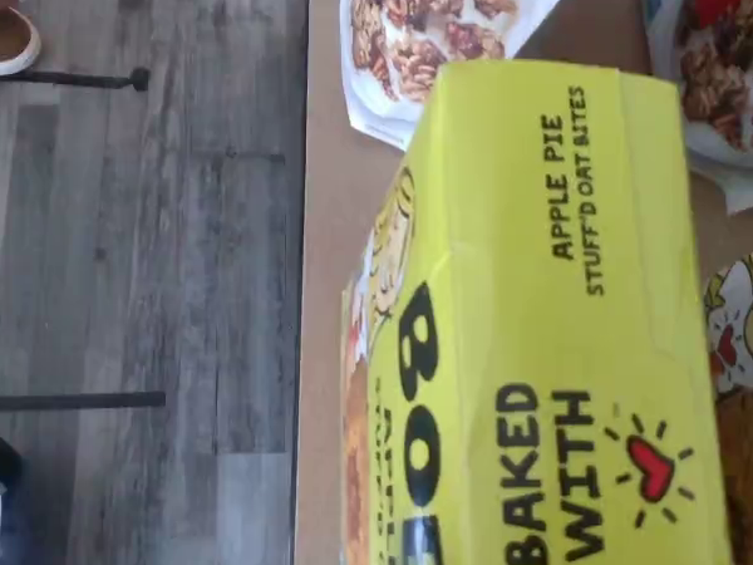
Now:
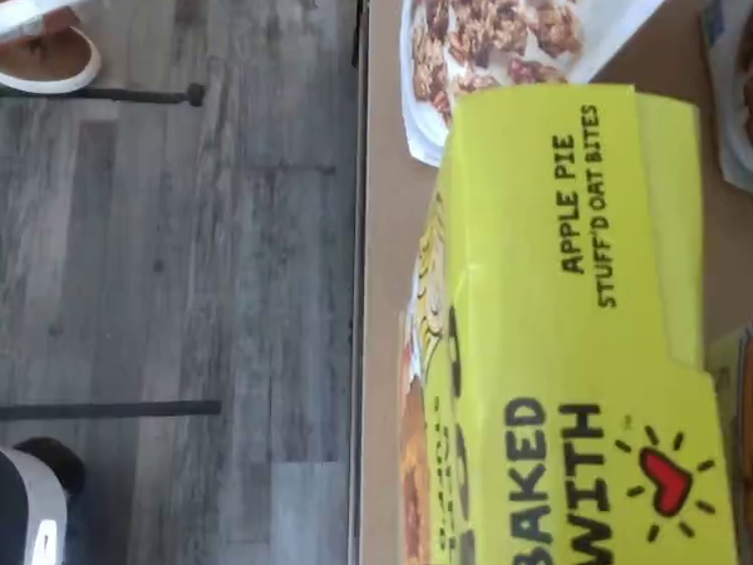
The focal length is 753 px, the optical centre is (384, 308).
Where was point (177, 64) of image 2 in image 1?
[121, 48]
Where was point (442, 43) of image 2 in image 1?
[380, 7]
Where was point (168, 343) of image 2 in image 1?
[110, 333]
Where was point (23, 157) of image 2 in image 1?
out of view
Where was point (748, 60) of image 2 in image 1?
[686, 35]
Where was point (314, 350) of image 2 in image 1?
[262, 340]
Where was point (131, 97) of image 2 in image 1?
[72, 80]
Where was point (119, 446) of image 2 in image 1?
[59, 438]
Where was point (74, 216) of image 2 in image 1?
[12, 202]
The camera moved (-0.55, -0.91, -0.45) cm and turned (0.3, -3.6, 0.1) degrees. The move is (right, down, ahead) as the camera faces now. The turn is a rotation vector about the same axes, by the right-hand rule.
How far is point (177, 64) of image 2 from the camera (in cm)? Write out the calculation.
Same point in image 1: (121, 48)
Lens distortion: small
Without the rotation = (121, 48) rotated by (-0.3, 3.6, -0.1) degrees = (173, 58)
Disparity in y = 58 − 64 = -6 px, too small to triangulate
Estimated depth ≈ 114.0 cm
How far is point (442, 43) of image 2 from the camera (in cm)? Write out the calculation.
Same point in image 1: (380, 7)
Lens distortion: small
Without the rotation = (380, 7) rotated by (-0.3, 3.6, -0.1) degrees = (427, 11)
Disparity in y = 11 − 43 = -32 px
Pixels from centre = 11 − 308 = -297 px
Depth = (focal length × move down − pixels from centre × move ahead) ÷ disparity = (753 × (-0.91) − (-297) × (-0.45)) ÷ (-32) = (-685.23 − 133.65) ÷ (-32) = -818.88 ÷ (-32) = 25.6 cm
